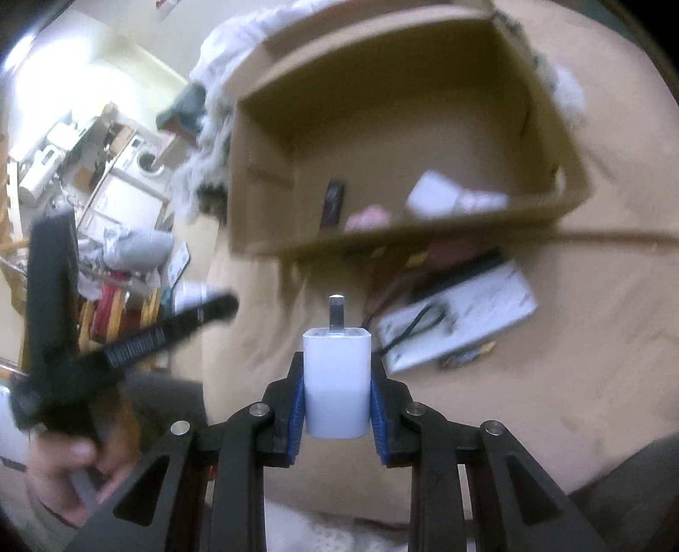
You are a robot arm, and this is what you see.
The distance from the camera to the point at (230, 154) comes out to 21.9 cm.
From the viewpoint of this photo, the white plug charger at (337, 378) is 9.9 cm away.
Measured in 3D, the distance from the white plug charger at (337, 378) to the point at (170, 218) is 258.6 cm.
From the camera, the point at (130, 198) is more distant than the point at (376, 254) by 163.0 cm.
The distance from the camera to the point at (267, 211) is 26.7 cm.
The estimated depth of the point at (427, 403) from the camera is 18.1 cm.
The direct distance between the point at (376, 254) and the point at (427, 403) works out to 14.1 cm.
